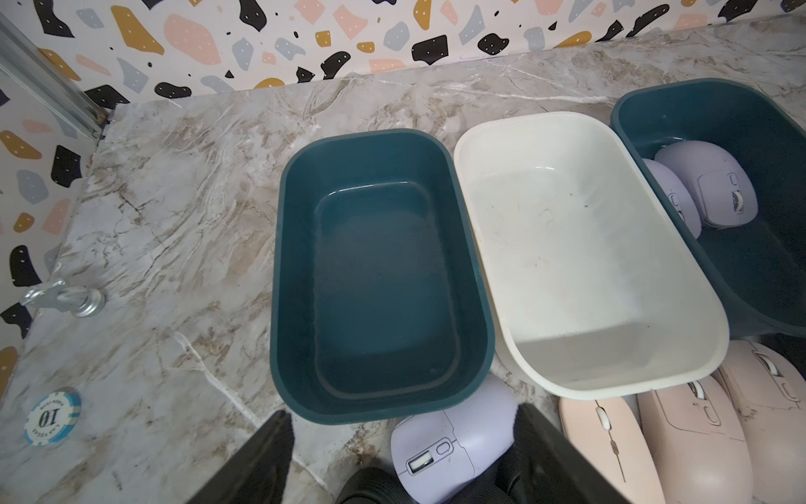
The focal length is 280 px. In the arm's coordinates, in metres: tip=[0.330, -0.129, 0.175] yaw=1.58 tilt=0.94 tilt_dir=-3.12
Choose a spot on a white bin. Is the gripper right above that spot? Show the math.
White bin: at (614, 322)
Where the gripper would land: (402, 419)
Error right in the image ≈ 0.200 m
Error up in the image ≈ 0.073 m
Image right, in the arm's axes = (cos(yaw), sin(yaw)) = (cos(1.58), sin(1.58)) = (-0.009, 1.000)
Image up, in the arm's axes = (-sin(yaw), cos(yaw)) = (-1.000, -0.009)
Move = error right · image right + error up · image up = 0.200 · (-0.009, 1.000) + 0.073 · (-1.000, -0.009) = (-0.075, 0.199) m
Goal = tip + move = (0.330, -0.129) + (-0.075, 0.199) = (0.255, 0.070) m
Distance to move = √((-0.075)² + 0.199²) = 0.213 m
Lined up (within 0.02 m)? 0.213 ≥ 0.02, so no
